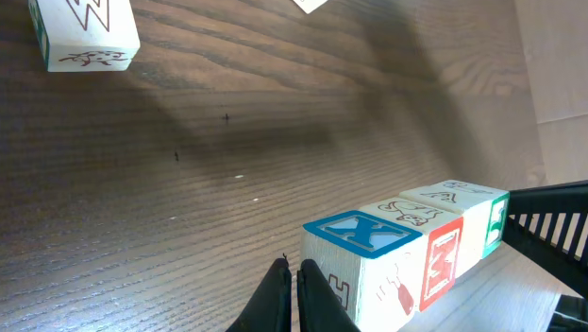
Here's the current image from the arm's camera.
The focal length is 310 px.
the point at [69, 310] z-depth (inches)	4.9
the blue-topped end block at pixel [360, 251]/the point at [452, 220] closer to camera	blue-topped end block at pixel [360, 251]
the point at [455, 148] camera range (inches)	15.4
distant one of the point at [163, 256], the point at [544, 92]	point at [544, 92]
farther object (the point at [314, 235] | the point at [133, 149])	point at [133, 149]
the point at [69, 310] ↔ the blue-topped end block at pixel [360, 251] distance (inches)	4.8
